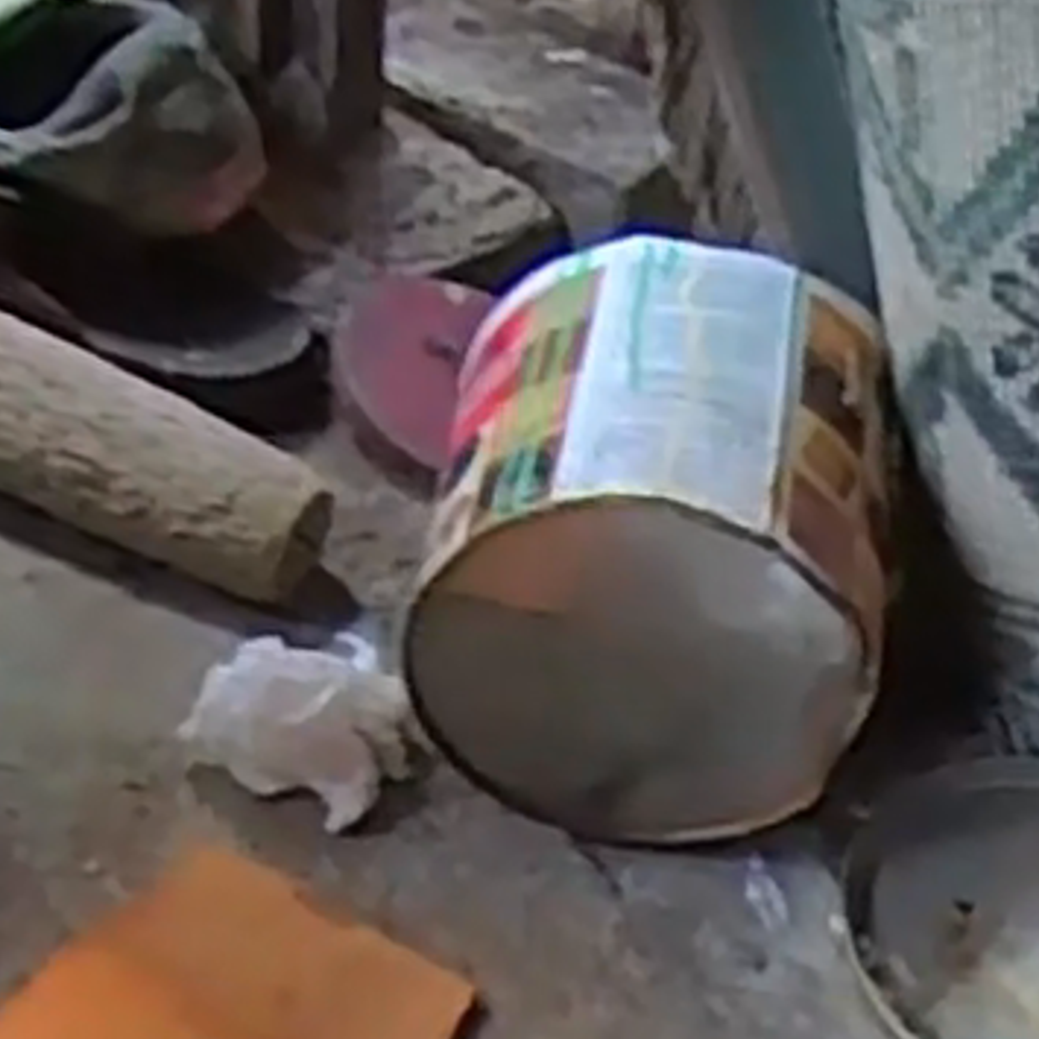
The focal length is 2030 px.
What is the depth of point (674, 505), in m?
0.62
